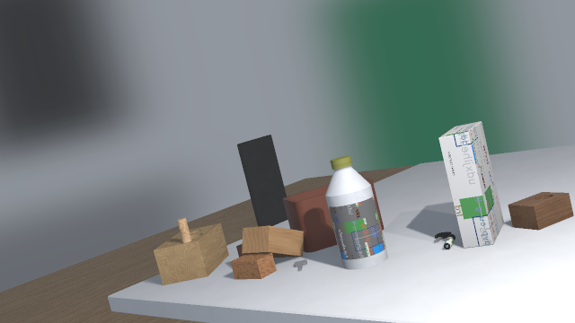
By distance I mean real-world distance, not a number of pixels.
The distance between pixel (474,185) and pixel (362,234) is 16.8 cm.
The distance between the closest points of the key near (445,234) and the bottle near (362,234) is 7.1 cm.
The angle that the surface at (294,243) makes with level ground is 90°.
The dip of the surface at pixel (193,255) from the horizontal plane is 90°.
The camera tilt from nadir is 85°.
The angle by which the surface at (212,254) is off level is 90°.
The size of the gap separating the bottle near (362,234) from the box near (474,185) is 11.0 cm.
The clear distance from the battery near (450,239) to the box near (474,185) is 1.8 cm.
